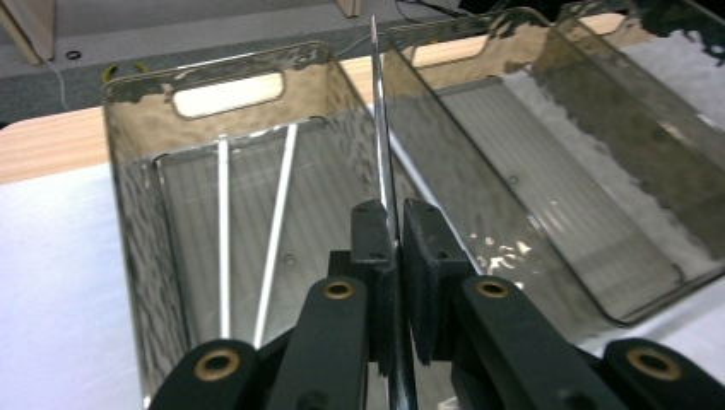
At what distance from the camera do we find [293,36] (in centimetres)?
154.5

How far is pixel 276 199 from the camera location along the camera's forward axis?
28.7cm

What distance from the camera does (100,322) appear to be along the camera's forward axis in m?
0.227

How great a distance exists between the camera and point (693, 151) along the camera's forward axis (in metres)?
0.254

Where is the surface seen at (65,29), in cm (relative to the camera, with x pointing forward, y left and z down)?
(143.7, 115.8, -68.7)

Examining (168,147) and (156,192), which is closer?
(156,192)

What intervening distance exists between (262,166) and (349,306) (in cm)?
25.7

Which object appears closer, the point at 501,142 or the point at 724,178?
the point at 724,178

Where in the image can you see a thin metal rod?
[382,154]

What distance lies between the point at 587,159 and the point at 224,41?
1507 millimetres

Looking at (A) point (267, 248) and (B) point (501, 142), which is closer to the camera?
(A) point (267, 248)

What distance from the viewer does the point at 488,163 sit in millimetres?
227

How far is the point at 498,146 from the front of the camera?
344mm

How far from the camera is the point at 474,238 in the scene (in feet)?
0.870

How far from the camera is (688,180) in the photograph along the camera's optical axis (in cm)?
26.2

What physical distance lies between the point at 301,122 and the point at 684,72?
418 millimetres

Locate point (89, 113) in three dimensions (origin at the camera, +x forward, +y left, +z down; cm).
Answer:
(34.7, 25.8, -8.7)

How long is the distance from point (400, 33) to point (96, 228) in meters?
0.275
